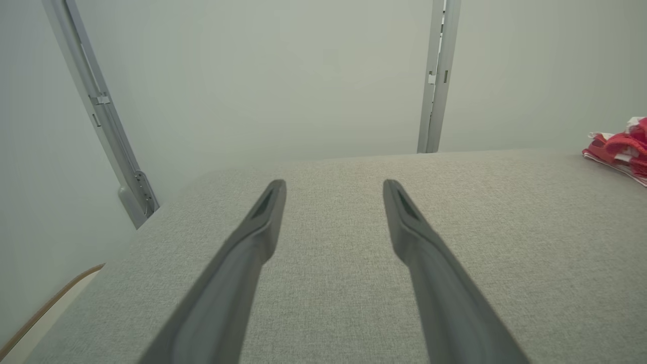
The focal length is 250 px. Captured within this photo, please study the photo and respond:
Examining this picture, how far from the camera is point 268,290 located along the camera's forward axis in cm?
24.9

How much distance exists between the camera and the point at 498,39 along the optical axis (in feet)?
2.22

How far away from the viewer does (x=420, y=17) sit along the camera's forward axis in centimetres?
65.5

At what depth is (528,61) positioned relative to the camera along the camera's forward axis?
70.3cm

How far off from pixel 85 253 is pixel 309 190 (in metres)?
0.63

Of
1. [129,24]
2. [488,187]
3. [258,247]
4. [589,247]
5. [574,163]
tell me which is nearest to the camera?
[258,247]

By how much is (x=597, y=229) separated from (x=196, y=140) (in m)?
0.93

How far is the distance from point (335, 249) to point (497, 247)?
18.0 cm

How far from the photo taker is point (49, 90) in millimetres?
517

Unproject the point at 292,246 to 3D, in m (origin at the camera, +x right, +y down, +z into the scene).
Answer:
(-0.038, 0.088, 0.297)

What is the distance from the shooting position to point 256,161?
0.84 meters

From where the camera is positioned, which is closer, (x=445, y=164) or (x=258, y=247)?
(x=258, y=247)

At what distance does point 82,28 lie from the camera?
2.091 feet

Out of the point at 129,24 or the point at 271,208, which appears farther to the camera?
the point at 129,24

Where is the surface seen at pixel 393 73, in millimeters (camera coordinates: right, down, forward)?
(202, -294, 721)

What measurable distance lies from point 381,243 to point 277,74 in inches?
23.70

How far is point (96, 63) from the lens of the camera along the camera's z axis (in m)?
0.68

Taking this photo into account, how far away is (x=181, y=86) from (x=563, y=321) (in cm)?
91.1

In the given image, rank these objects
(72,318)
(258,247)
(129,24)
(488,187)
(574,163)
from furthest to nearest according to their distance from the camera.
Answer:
(129,24) → (574,163) → (488,187) → (72,318) → (258,247)

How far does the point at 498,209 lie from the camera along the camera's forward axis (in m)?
0.33

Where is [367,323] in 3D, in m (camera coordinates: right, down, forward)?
(0.038, 0.133, 0.216)

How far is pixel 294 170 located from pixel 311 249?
0.22m
